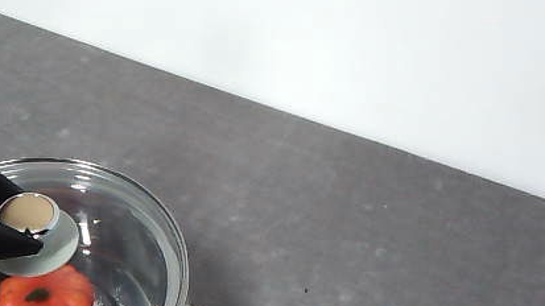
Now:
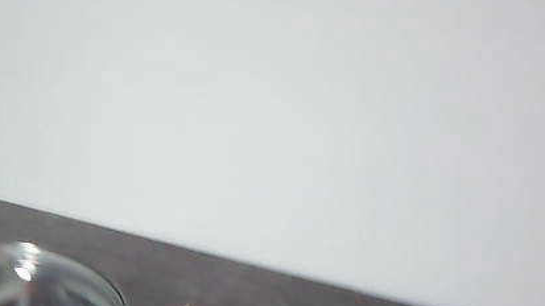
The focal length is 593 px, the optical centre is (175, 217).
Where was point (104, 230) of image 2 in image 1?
[144, 69]
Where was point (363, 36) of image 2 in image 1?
out of view
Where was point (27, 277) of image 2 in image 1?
[79, 195]
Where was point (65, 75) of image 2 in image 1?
out of view
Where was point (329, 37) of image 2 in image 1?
out of view
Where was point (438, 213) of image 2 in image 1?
[520, 85]
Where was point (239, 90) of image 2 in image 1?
out of view
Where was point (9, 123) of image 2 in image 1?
out of view
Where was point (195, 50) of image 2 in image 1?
out of view
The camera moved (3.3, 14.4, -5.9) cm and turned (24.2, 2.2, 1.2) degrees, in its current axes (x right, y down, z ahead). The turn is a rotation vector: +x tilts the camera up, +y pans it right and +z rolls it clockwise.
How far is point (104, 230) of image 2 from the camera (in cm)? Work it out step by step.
Same point in image 1: (144, 69)
Lens distortion: small
With the camera's turn undone = (144, 69) rotated by (-24.2, -2.2, -1.2) degrees = (121, 324)
Parallax in y = 324 - 230 = 94 px
Pixels from centre = 324 - 217 = 107 px
Depth = (focal length × move down - pixels from centre × move ahead) / parallax = (593 × 14.4 - 107 × (-5.9)) / 94 = (8539.2 - (-631.3)) / 94 = 9170.5 / 94 = 97.6 cm
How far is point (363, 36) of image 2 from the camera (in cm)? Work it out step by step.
Same point in image 1: out of view, so can't triangulate
Depth by eye ≈ 72.8 cm
